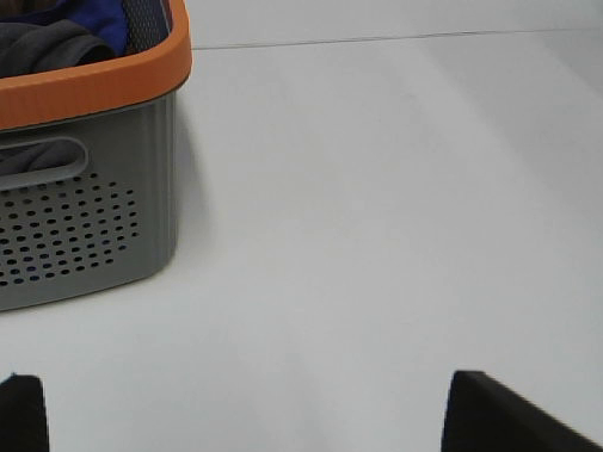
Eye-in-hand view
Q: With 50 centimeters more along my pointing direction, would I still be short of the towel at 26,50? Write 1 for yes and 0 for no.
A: 0
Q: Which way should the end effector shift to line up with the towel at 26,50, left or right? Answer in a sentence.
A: From the hand's current position, the towel at 26,50 is to the left.
